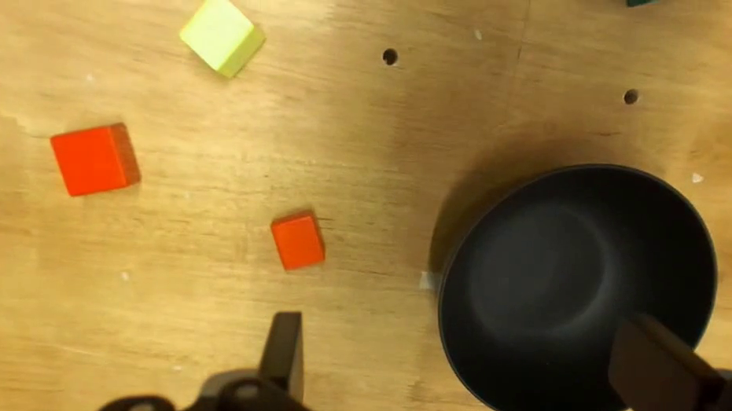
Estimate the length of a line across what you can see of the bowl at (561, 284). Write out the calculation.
Physical size ≈ 17.2 cm
Edge pixels: (469, 390), (683, 195)
Apparent size = sqrt((683 - 469)^2 + (390 - 195)^2) = 290 px
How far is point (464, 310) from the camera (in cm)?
39.7
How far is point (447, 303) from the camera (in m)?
0.37
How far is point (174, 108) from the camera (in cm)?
36.6
